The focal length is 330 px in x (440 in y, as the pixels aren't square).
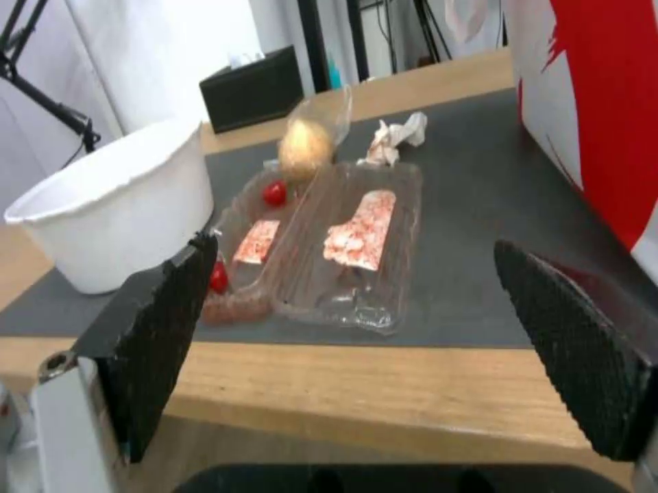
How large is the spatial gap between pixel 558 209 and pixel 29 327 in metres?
0.589

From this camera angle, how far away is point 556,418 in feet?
0.569

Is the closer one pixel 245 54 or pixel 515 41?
pixel 515 41

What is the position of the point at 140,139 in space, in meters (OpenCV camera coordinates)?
(-0.298, -0.121, 0.519)

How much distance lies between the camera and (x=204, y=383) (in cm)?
26.2

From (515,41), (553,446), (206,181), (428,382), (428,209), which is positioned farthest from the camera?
(206,181)

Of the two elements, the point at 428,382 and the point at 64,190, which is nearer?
the point at 428,382

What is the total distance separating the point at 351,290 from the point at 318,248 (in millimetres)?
59

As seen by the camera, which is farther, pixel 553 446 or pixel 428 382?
pixel 428 382

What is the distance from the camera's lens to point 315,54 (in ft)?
3.071

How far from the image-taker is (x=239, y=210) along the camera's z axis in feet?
1.273

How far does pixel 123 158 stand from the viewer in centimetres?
51.5

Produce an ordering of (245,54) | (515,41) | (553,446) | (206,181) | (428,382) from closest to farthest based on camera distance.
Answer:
(553,446) → (428,382) → (515,41) → (206,181) → (245,54)

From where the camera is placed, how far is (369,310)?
26.2cm

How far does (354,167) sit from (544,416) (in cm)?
29.3

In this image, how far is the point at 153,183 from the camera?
0.358 meters

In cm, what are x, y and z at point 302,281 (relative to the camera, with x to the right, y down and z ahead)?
(-2.5, 2.6, 29.8)

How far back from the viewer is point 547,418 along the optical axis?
0.573 feet

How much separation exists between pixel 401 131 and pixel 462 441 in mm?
321

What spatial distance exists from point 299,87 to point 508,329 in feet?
2.342

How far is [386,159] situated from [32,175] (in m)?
1.285

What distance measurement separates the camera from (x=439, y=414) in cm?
19.4

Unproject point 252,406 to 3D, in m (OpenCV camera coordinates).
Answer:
(-0.056, 0.087, 0.235)
